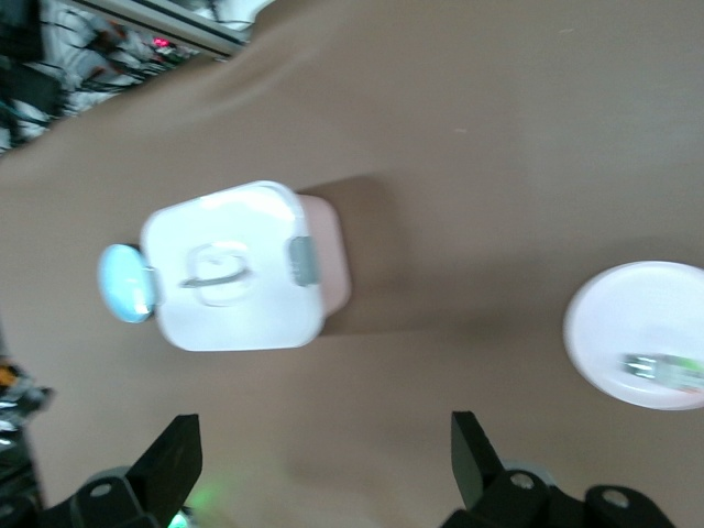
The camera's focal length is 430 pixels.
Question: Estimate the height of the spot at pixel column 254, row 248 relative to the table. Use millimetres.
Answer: 152

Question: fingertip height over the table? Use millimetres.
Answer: 488

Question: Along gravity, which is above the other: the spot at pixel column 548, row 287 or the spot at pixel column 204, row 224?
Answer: spot at pixel column 204, row 224

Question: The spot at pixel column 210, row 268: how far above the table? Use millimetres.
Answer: 153

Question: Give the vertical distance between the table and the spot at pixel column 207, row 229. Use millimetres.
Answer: 152

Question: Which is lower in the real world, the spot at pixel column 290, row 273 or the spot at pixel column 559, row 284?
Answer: spot at pixel column 559, row 284

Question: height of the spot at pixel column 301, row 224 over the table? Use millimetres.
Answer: 149

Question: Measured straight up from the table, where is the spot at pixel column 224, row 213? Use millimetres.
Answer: 152

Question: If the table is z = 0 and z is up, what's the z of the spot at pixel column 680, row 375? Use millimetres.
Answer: 30

